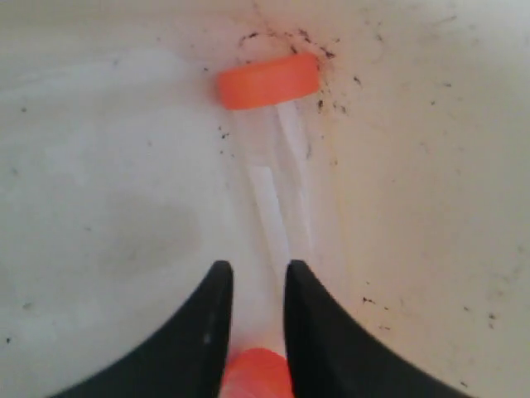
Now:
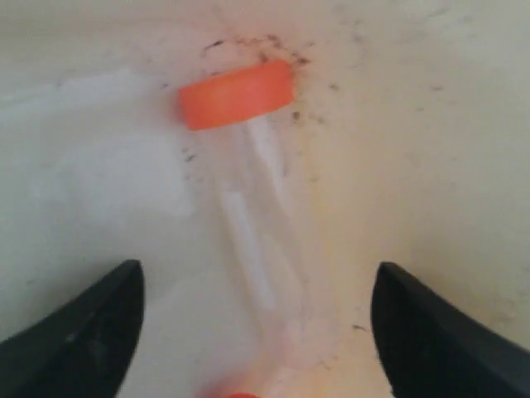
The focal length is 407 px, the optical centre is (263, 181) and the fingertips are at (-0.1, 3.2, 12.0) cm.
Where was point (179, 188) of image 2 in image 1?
[213, 160]
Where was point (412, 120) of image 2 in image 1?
[427, 111]
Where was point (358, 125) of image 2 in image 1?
[379, 114]
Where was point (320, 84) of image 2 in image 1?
[344, 76]
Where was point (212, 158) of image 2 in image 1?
[244, 136]
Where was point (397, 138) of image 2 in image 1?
[412, 127]
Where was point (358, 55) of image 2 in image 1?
[378, 52]
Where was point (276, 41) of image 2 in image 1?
[306, 35]
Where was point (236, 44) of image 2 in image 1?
[270, 36]
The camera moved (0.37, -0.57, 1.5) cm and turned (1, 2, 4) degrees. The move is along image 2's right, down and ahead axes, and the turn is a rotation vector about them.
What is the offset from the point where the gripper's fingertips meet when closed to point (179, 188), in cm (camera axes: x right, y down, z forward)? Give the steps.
Same point in image 1: (213, 160)
Lens distortion: small, but there's too little parallax to triangulate reliably
Estimated depth: about 12.8 cm
Right of the camera = (x - centre x) * depth / focal length = (179 - 263) * 12.8 / 407 = -2.6 cm
Down from the camera = (y - centre y) * depth / focal length = (188 - 181) * 12.8 / 407 = 0.2 cm
From the fingertips = (right, down, depth) - fingertips = (-2.6, 0.2, 12.8) - (-0.1, 3.2, 12.0) = (-2.5, -3.0, 0.8) cm
Is that point where the fingertips would close? no
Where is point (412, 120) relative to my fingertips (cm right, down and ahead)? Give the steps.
Same point in image 1: (427, 111)
Lens distortion: small
Without the rotation = (427, 111) rotated by (-1, -2, -4) degrees = (405, 109)
Disparity in y = 109 - 120 = -11 px
Pixels from centre = 109 - 181 = -72 px
Depth = (focal length * move down - pixels from centre * move ahead) / disparity = (407 * (-0.57) - (-72) * 1.5) / (-11) = (-231.99 - (-108)) / (-11) = -123.99 / (-11) = 11.3 cm
Right of the camera = (x - centre x) * depth / focal length = (412 - 263) * 11.3 / 407 = 4.1 cm
Down from the camera = (y - centre y) * depth / focal length = (120 - 181) * 11.3 / 407 = -1.7 cm
From the fingertips = (right, down, depth) - fingertips = (4.1, -1.7, 11.3) - (-0.1, 3.2, 12.0) = (4.2, -4.9, -0.7) cm
Is that point where the fingertips would close? no
